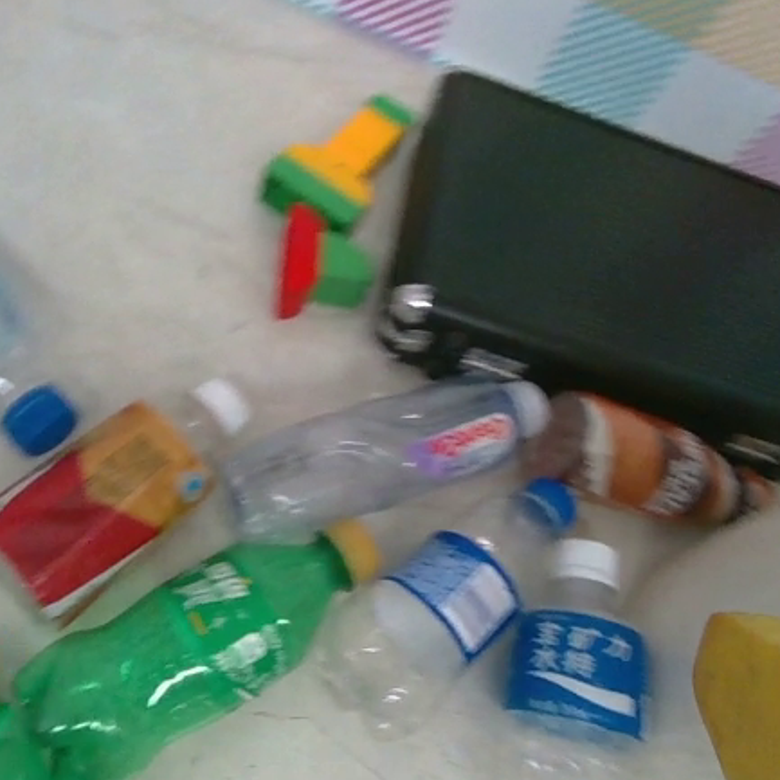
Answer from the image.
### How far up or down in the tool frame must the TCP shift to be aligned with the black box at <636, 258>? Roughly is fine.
4 cm down.

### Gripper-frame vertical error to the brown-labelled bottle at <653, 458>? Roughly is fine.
12 cm down.

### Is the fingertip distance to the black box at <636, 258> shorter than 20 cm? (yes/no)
No.

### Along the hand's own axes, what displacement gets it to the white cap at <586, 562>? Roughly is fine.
12 cm to the right, then 16 cm down, then 21 cm forward.

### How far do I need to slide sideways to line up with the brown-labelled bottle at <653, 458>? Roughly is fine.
17 cm to the right.

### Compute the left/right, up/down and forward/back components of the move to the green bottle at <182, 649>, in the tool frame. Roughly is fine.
6 cm to the left, then 14 cm down, then 14 cm forward.

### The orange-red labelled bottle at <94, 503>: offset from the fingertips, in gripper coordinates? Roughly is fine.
10 cm to the left, then 10 cm down, then 18 cm forward.

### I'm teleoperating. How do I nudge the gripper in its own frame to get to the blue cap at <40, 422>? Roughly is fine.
13 cm to the left, then 8 cm down, then 21 cm forward.

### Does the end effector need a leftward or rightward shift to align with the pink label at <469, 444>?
Right.

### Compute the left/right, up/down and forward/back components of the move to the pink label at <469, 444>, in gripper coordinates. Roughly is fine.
7 cm to the right, then 11 cm down, then 24 cm forward.

